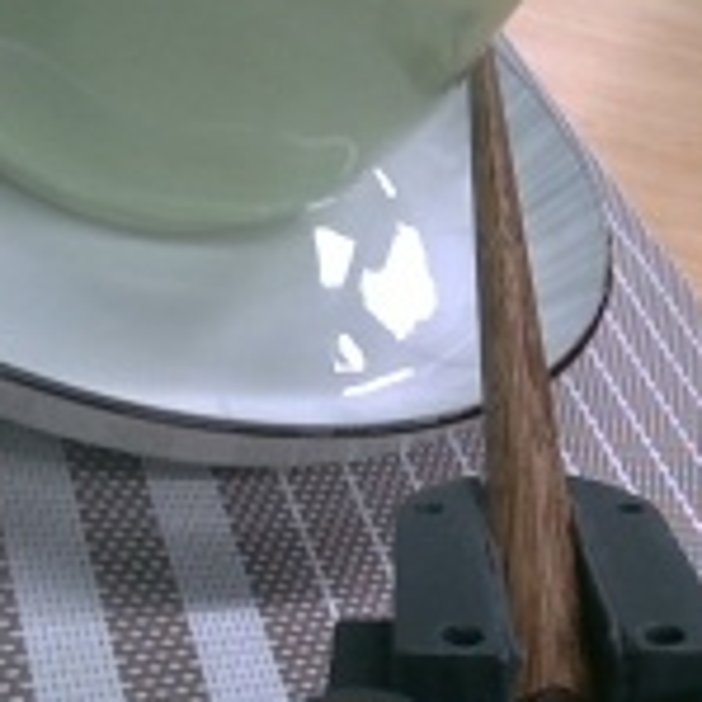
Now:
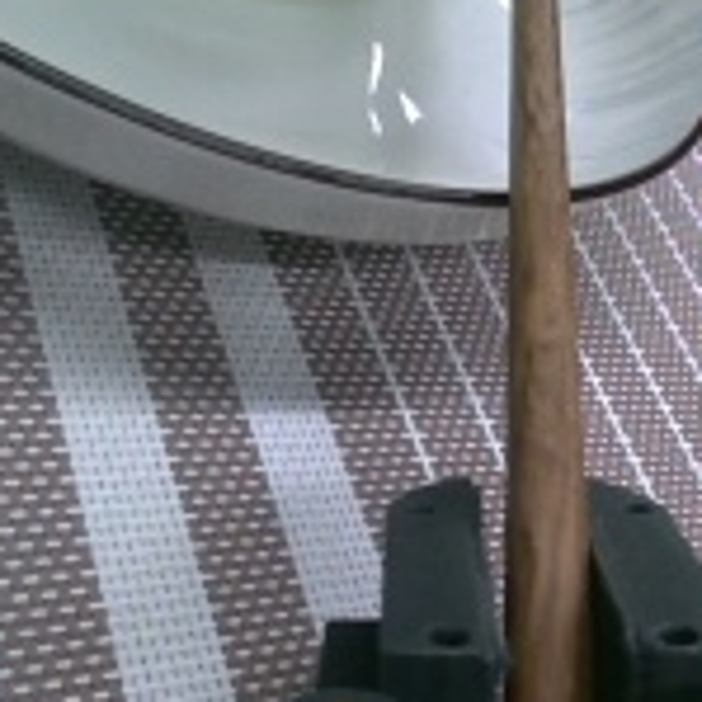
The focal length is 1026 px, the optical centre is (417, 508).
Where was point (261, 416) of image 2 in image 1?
[199, 616]
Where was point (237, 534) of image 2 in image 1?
out of view
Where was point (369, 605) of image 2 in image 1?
out of view
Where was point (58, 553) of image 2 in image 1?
out of view
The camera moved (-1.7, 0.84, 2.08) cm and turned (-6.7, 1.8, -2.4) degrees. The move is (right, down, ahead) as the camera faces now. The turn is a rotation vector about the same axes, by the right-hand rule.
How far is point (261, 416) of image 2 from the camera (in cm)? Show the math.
Same point in image 1: (199, 616)
Lens distortion: small
Corrected for the turn = (199, 616) rotated by (6.7, -1.8, 2.4) degrees = (164, 486)
Disparity in x = 164 - 261 = -97 px
Pixels from centre = 164 - 417 = -253 px
Depth = (focal length * move right - pixels from centre * move ahead) / disparity = (1026 * (-1.7) - (-253) * 2.08) / (-97) = (-1744.2 - (-526.24)) / (-97) = -1217.96 / (-97) = 12.6 cm
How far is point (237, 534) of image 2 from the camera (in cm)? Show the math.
Same point in image 1: out of view, so can't triangulate
Depth ~ 11.7 cm
